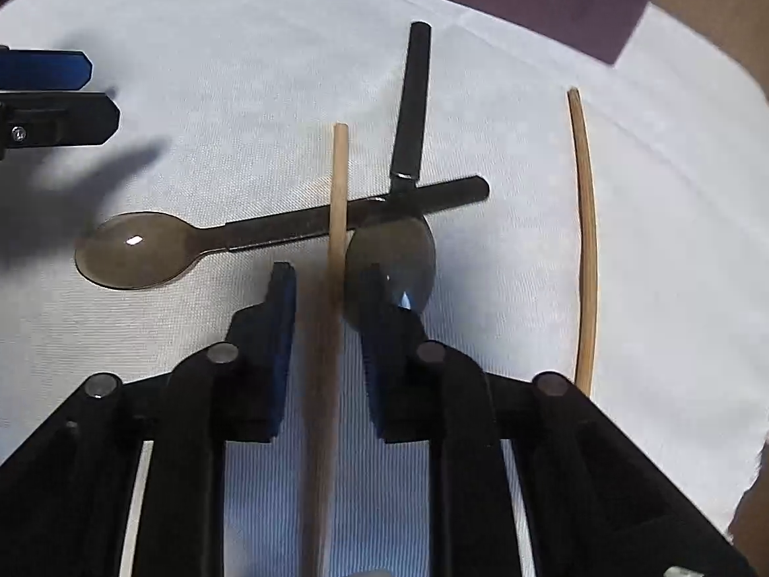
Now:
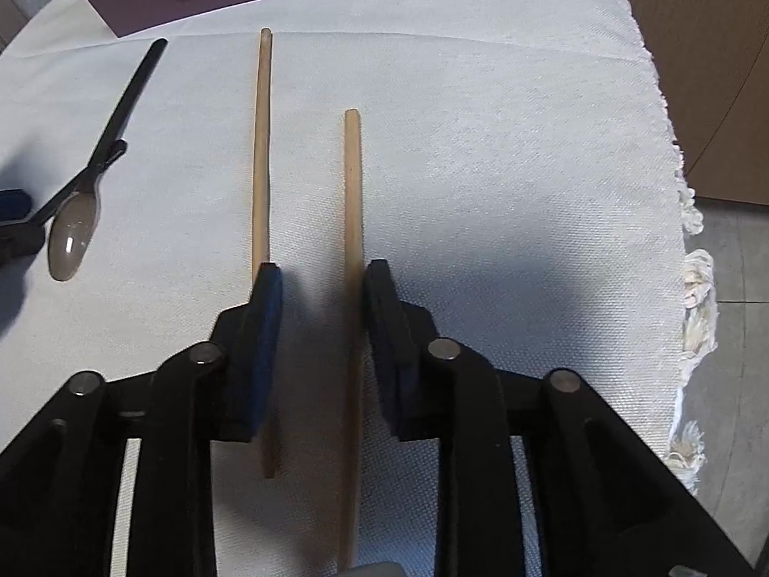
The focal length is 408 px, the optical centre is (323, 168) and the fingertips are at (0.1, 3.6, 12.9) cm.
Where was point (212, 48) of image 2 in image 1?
[508, 71]
